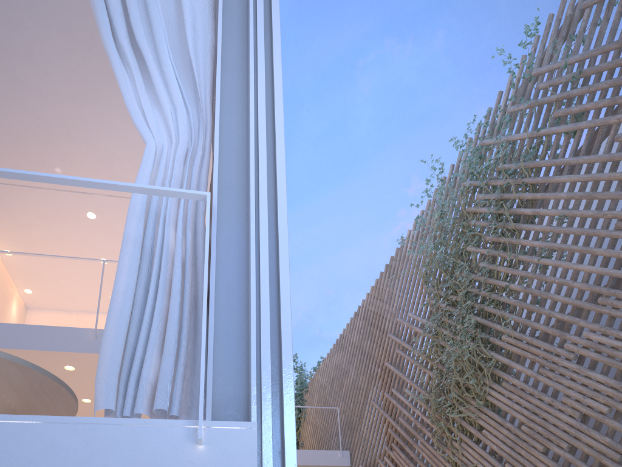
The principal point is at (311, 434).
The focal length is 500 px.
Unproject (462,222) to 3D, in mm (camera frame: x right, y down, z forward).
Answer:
(1015, -1418, 3348)

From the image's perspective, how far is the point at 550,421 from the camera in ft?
8.20

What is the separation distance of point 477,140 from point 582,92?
40.7 inches

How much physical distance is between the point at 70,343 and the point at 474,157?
2.81m

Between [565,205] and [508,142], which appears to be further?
[508,142]

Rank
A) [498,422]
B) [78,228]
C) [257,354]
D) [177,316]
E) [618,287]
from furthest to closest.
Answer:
[78,228]
[498,422]
[618,287]
[177,316]
[257,354]

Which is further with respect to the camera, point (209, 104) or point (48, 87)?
point (48, 87)

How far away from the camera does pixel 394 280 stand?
4.47 meters

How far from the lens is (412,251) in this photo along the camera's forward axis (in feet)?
13.7

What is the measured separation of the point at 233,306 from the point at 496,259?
8.46ft

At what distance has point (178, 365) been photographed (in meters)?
1.02

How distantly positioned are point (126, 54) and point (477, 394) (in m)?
2.46

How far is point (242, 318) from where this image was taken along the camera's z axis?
1.04 metres

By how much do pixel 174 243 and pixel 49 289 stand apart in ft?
11.7

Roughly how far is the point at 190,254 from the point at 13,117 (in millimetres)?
2506

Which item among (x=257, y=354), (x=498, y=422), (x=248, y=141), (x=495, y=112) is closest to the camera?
(x=257, y=354)

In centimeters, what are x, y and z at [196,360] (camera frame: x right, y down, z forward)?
(-24, -16, 107)

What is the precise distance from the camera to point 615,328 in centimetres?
380

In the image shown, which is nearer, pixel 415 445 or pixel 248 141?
pixel 248 141

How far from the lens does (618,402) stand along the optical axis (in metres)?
2.14

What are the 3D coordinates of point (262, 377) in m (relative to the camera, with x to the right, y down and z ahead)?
(-0.09, -0.10, 0.92)

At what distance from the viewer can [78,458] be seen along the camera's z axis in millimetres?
806

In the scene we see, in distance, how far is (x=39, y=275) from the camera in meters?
3.94
